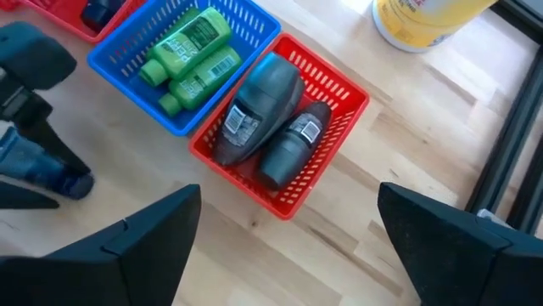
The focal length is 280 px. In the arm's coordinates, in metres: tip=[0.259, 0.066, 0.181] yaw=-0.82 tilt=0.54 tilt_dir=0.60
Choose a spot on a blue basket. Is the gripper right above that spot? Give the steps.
Blue basket: at (127, 72)
Where the gripper would land: (267, 200)
Offset right in the image ≈ -0.145 m
Offset up in the image ≈ 0.130 m
Image right, in the arm's axes = (cos(yaw), sin(yaw)) = (cos(-0.82), sin(-0.82)) = (0.682, -0.731)
Image up, in the arm's axes = (-sin(yaw), cos(yaw)) = (0.731, 0.682)
Move = offset right × image right + offset up × image up = -0.145 × (0.682, -0.731) + 0.130 × (0.731, 0.682) = (-0.004, 0.195) m
New position = tip + move = (0.259, 0.066) + (-0.004, 0.195) = (0.255, 0.261) m
Length of the move = √((-0.004)² + 0.195²) = 0.195 m
Lined up (within 0.02 m)? 0.195 ≥ 0.02, so no
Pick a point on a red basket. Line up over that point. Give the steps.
Red basket: at (344, 93)
Where the gripper would land: (267, 200)
Offset right in the image ≈ 0.084 m
Offset up in the image ≈ 0.110 m
Image right, in the arm's axes = (cos(yaw), sin(yaw)) = (cos(-0.82), sin(-0.82)) = (0.682, -0.731)
Image up, in the arm's axes = (-sin(yaw), cos(yaw)) = (0.731, 0.682)
Move = offset right × image right + offset up × image up = 0.084 × (0.682, -0.731) + 0.110 × (0.731, 0.682) = (0.138, 0.014) m
New position = tip + move = (0.259, 0.066) + (0.138, 0.014) = (0.397, 0.080) m
Length of the move = √(0.138² + 0.014²) = 0.139 m
Already lined up (within 0.02 m)? 0.139 ≥ 0.02, so no
